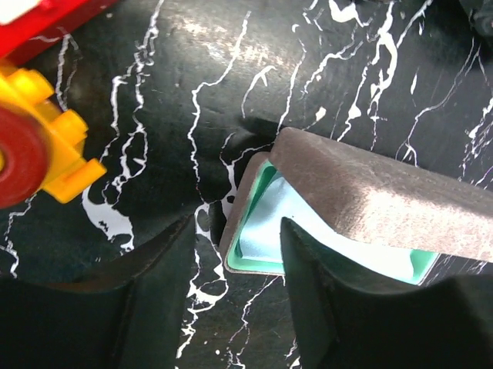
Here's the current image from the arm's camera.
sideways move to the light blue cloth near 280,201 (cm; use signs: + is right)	2.3
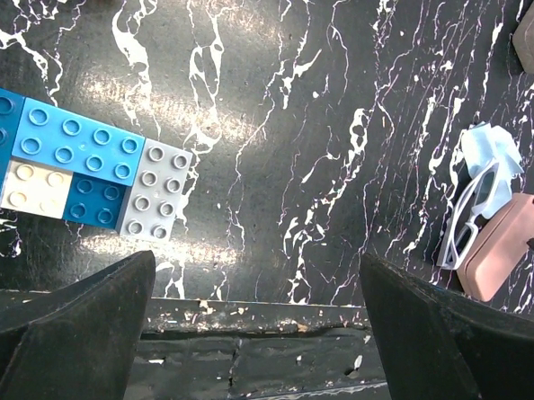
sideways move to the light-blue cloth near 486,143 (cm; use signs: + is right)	28.4
